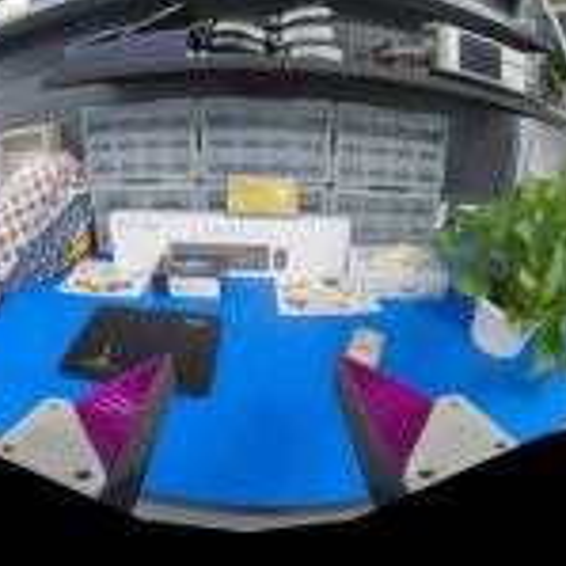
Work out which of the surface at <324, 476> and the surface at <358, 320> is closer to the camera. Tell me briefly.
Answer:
The surface at <324, 476> is nearer.
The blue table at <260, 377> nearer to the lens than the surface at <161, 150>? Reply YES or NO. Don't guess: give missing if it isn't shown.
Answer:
YES
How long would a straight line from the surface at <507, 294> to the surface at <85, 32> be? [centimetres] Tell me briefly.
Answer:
Just about 121.0 cm.
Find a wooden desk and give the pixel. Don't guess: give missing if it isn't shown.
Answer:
missing
